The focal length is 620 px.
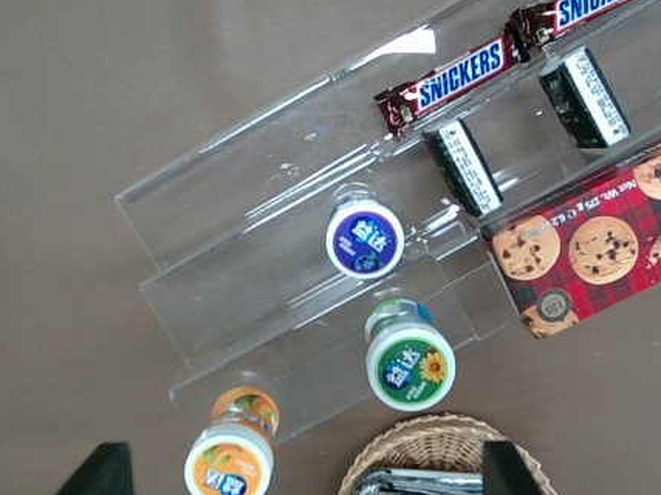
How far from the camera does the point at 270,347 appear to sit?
56.6 centimetres

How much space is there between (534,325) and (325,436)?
272mm

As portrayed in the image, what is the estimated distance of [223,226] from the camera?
57.1 centimetres

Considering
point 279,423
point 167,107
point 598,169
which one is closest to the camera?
point 598,169

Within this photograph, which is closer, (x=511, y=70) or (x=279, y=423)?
(x=511, y=70)

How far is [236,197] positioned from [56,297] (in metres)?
0.20

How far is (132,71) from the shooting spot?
1.806 ft

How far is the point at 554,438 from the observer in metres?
0.61

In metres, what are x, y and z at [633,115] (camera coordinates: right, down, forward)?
(0.271, -0.118, 0.539)

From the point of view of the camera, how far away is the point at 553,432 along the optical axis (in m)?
0.61

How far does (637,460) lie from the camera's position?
24.13 inches

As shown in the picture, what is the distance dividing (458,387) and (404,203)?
18.9cm

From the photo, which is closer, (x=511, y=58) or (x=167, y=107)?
(x=511, y=58)

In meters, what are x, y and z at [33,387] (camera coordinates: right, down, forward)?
(-0.287, 0.135, 0.611)

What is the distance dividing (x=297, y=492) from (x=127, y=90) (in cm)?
42.0

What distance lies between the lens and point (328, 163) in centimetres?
55.6

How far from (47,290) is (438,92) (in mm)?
404

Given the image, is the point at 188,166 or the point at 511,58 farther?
the point at 188,166

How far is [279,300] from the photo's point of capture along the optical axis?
582mm

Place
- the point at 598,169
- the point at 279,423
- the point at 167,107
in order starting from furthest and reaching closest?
1. the point at 167,107
2. the point at 279,423
3. the point at 598,169

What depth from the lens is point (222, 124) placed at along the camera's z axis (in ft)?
1.82

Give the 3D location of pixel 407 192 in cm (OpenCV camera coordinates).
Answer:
(7.2, -5.1, 56.6)

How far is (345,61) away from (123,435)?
1.412 ft
